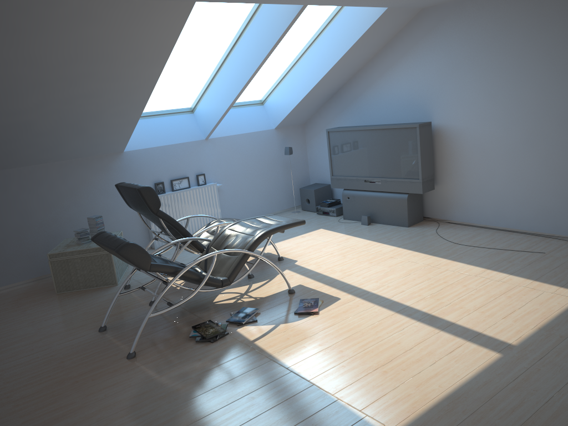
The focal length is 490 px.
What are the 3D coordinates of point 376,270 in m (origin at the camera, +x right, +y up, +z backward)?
(1.03, -0.64, -5.46)

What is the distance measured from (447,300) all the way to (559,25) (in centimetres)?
329

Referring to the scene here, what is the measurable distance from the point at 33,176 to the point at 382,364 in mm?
5132

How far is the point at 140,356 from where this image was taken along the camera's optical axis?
4.10 metres

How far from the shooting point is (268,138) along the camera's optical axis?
28.2 feet

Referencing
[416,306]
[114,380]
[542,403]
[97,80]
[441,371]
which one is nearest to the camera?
[542,403]

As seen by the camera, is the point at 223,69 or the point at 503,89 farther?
the point at 223,69

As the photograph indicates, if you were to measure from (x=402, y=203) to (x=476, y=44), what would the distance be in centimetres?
227

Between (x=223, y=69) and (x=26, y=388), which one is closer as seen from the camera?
(x=26, y=388)

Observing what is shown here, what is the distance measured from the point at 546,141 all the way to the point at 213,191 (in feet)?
15.5

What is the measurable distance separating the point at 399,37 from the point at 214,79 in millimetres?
2715

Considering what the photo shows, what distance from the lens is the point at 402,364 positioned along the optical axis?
354 centimetres

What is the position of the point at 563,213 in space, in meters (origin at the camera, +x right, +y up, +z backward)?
(3.25, -0.01, -5.72)

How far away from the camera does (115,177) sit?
7.05 metres

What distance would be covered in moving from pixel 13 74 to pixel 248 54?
9.41 feet

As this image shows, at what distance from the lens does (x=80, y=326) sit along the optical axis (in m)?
4.86

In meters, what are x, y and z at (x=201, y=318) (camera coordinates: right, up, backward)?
(-0.80, -1.01, -4.74)

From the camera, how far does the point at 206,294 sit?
534cm

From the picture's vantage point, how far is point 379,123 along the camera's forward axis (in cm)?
762

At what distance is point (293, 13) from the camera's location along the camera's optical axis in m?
5.55

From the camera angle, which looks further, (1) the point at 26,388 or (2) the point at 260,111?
(2) the point at 260,111

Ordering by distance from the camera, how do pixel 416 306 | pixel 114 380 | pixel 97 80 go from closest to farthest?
pixel 114 380, pixel 416 306, pixel 97 80

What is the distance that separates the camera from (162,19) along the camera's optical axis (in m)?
4.67
